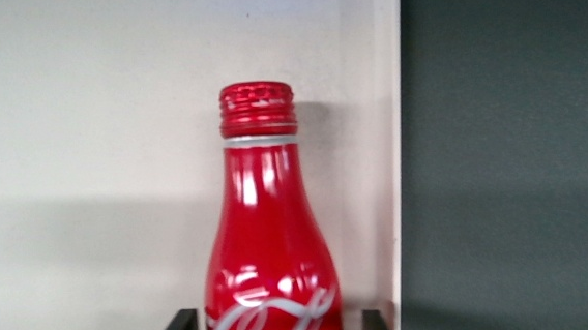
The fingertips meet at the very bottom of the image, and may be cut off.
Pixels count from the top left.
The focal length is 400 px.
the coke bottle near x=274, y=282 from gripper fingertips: 1.2 inches
